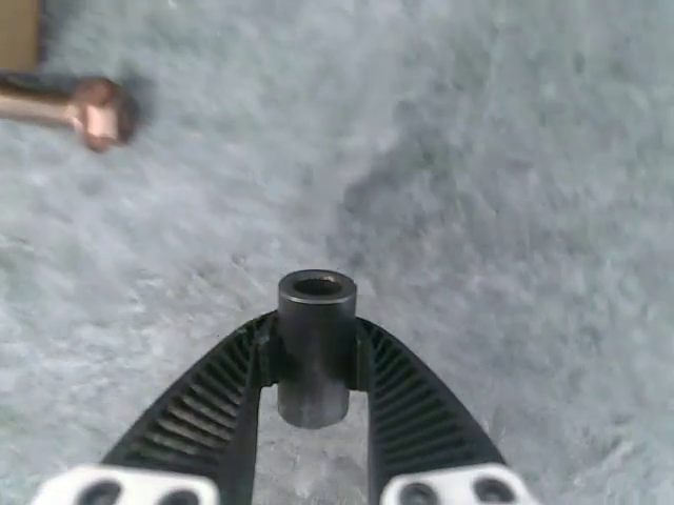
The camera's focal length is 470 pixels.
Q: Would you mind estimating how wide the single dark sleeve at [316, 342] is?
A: 17 millimeters.
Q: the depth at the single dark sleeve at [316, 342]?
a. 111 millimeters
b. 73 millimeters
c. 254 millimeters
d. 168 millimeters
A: a
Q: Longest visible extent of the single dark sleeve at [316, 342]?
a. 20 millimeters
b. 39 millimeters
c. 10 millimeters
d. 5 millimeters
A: b
